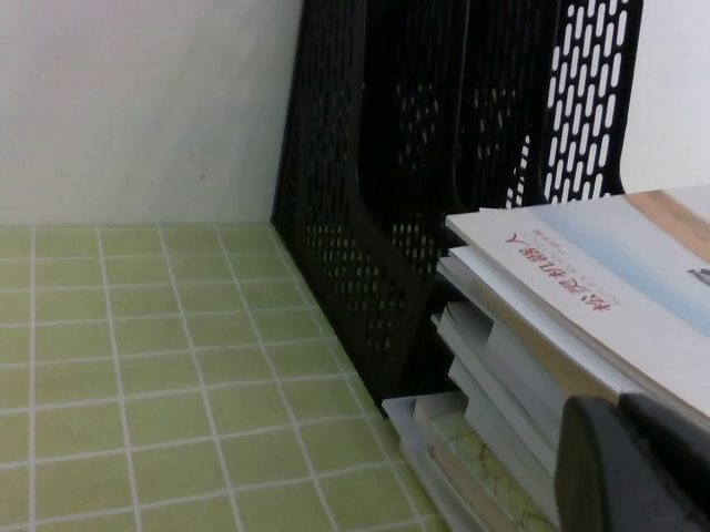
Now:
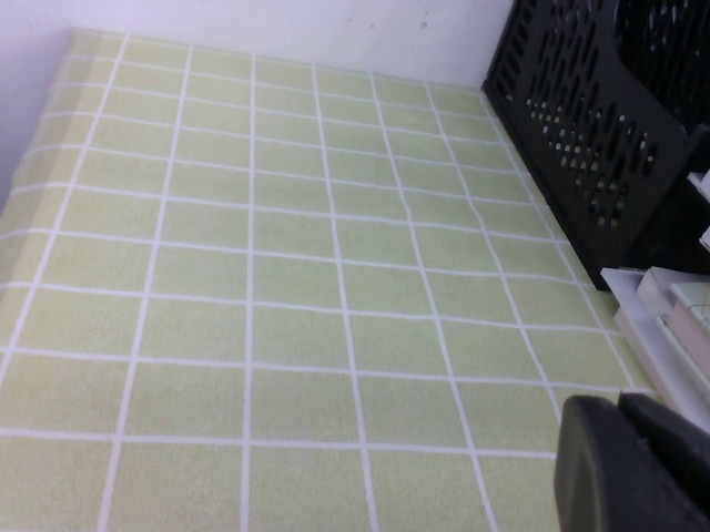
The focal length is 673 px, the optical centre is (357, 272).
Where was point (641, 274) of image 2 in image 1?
[414, 399]
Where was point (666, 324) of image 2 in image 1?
[432, 456]
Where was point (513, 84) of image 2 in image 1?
[293, 221]
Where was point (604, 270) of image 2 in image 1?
[384, 402]
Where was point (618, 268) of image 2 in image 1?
[395, 397]
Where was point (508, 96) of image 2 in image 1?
[292, 232]
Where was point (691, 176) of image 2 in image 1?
[433, 317]
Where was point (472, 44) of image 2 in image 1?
[252, 186]
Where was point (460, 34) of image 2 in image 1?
[240, 179]
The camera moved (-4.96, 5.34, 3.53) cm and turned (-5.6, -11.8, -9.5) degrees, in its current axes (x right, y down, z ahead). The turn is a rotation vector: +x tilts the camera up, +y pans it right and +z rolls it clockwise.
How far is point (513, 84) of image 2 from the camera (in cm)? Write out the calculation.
Match in image 1: (293, 221)
Lens distortion: small
With the camera's turn undone = (293, 221) rotated by (5.6, 11.8, 9.5) degrees = (447, 155)
Shift in y = 155 − 84 = 71 px
Pixels from centre = 155 − 272 = -117 px
Depth = (focal length × move down − pixels from centre × move ahead) ÷ shift = (673 × 5.34 − (-117) × 3.53) ÷ 71 = (3593.82 − (-413.01)) ÷ 71 = 4006.83 ÷ 71 = 56.4 cm
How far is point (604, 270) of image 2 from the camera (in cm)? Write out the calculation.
Match in image 1: (384, 402)
Lens distortion: small
With the camera's turn undone = (384, 402) rotated by (5.6, 11.8, 9.5) degrees = (507, 352)
Shift in x = 507 − 604 = -97 px
Pixels from centre = 507 − 357 = 150 px
Depth = (focal length × move right − pixels from centre × move ahead) ÷ shift = (673 × (-4.96) − 150 × 3.53) ÷ (-97) = (-3338.08 − 529.5) ÷ (-97) = -3867.58 ÷ (-97) = 39.9 cm
